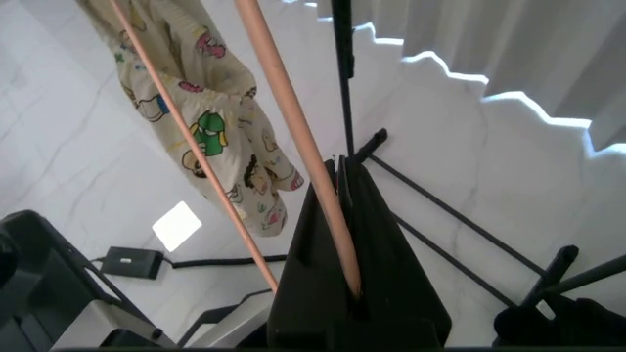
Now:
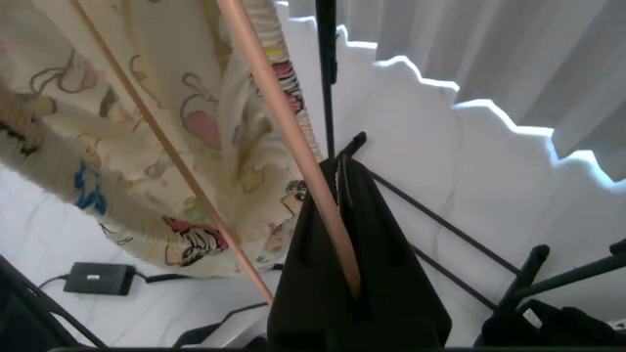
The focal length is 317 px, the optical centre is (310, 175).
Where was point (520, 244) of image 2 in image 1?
[546, 244]
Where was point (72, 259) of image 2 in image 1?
[109, 244]
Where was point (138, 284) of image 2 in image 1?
[165, 269]
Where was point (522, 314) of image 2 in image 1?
[535, 306]
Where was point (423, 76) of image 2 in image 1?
[450, 71]
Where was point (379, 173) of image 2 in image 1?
[400, 170]
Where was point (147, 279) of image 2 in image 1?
[173, 264]
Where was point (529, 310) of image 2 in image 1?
[542, 302]
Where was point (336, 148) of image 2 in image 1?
[356, 144]
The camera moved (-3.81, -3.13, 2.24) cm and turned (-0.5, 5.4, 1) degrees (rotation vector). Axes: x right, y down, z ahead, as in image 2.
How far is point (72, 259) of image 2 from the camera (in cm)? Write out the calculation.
Same point in image 1: (109, 244)
Lens distortion: small
Corrected for the turn = (109, 244) rotated by (0.5, -5.4, -1) degrees = (66, 250)
Disparity in y = 250 - 259 = -9 px, too small to triangulate
Depth by eye ~ 109.6 cm
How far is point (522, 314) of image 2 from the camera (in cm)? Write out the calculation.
Same point in image 1: (535, 306)
Lens distortion: small
Corrected for the turn = (535, 306) rotated by (0.5, -5.4, -1) degrees = (494, 292)
Disparity in x = 494 - 522 = -28 px
Pixels from centre = 494 - 310 = 184 px
Depth = (focal length * move right - pixels from centre * move ahead) / disparity = (317 * (-3.81) - 184 * 2.24) / (-28) = (-1207.77 - 412.16) / (-28) = -1619.93 / (-28) = 57.9 cm
